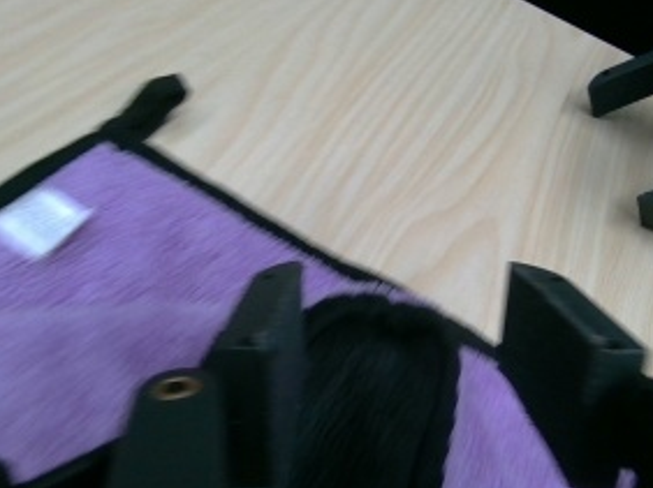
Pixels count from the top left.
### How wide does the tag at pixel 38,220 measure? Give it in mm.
23

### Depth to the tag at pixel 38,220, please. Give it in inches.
6.4

